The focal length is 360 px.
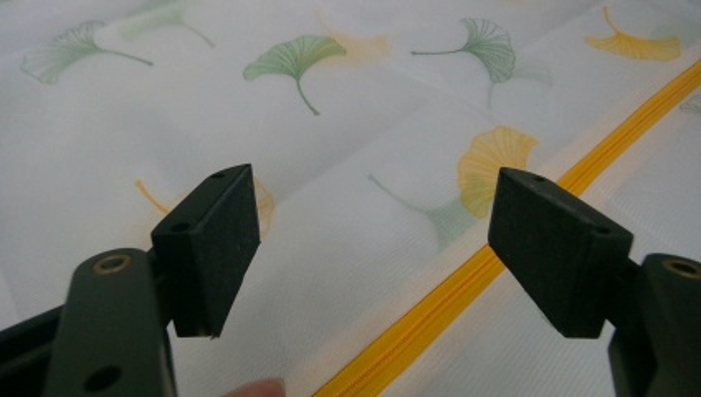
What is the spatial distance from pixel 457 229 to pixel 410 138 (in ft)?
0.17

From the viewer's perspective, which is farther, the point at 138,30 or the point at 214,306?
the point at 138,30

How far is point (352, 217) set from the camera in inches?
5.75

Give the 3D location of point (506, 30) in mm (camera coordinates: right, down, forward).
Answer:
(96, -104, 220)

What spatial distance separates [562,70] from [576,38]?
0.117 feet

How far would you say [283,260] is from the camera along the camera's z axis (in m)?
0.13

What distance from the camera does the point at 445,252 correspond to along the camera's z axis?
0.459 ft

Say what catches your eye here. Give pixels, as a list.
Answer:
- zipper (496,265)

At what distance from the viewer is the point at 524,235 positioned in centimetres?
8.8

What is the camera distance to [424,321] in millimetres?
125

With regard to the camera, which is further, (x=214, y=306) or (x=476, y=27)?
(x=476, y=27)

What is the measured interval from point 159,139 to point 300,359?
115mm

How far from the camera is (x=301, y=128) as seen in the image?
0.559 feet

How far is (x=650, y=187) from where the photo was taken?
0.527ft

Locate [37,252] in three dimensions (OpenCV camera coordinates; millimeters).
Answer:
(-114, 20, 130)

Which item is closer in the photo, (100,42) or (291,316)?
(291,316)

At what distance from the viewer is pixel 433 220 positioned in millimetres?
147

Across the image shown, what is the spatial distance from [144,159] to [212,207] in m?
0.10
